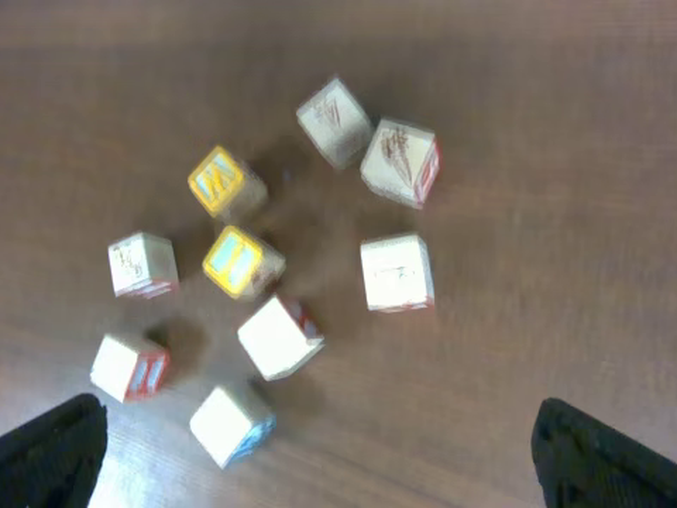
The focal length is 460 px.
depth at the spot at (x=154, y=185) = 32.7 cm
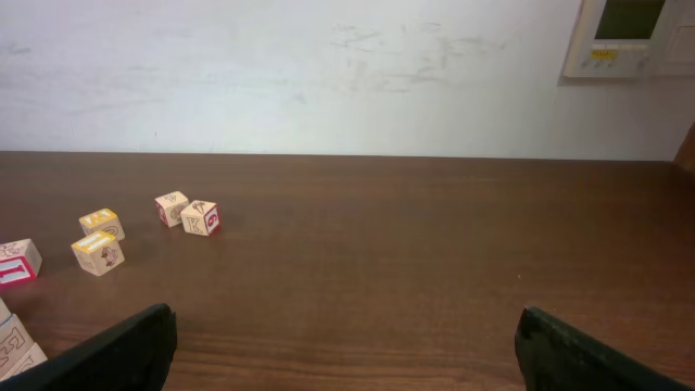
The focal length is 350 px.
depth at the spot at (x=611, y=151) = 61.6 cm
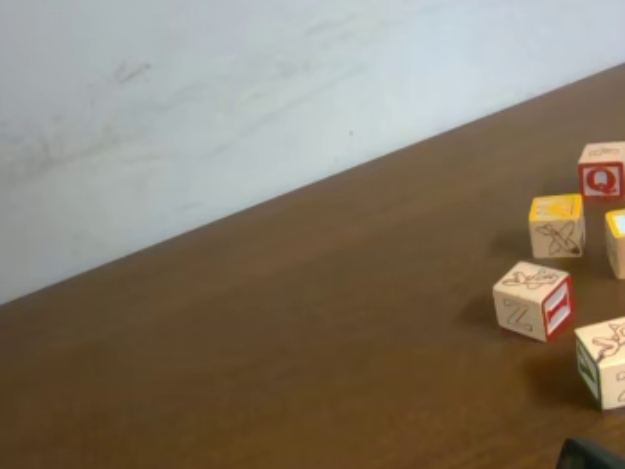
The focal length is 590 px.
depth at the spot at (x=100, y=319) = 52.4 cm
